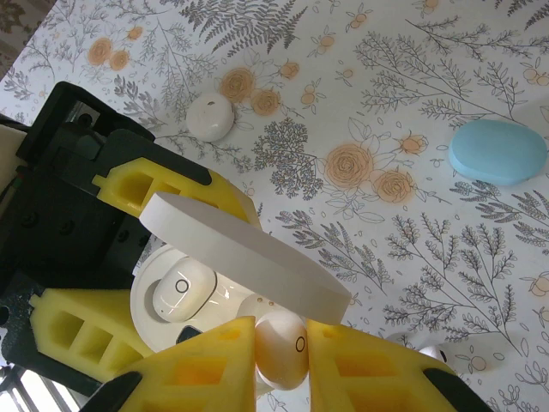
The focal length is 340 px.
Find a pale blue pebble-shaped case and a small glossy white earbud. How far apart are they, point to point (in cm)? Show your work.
Pale blue pebble-shaped case: at (497, 152), depth ≈ 22.9 cm
Small glossy white earbud: at (282, 348), depth ≈ 8.6 cm
Difference in the image plane ≈ 16.8 cm
Depth difference = 22.9 - 8.6 = 14.3 cm
Distance = √(difference in the image plane² + depth difference²) = √(16.8² + 14.3²) = 22.1 cm
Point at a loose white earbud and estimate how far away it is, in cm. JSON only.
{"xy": [210, 116], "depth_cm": 32.2}
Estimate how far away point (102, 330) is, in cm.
11.0
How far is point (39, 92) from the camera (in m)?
0.450
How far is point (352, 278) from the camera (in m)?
0.267
